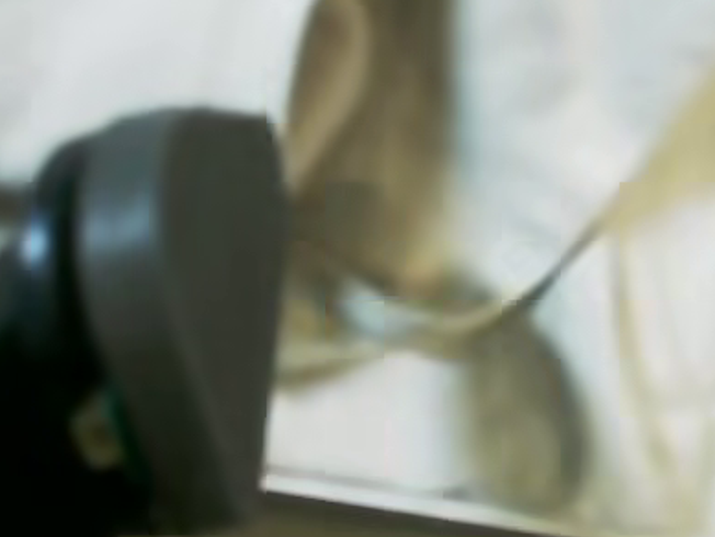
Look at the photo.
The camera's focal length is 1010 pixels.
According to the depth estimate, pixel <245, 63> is 120 mm from the camera.
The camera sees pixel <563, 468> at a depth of 178 mm.
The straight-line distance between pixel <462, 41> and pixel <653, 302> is 56 mm.
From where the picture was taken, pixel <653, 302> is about 169 mm away.
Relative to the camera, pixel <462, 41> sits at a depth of 151 mm.
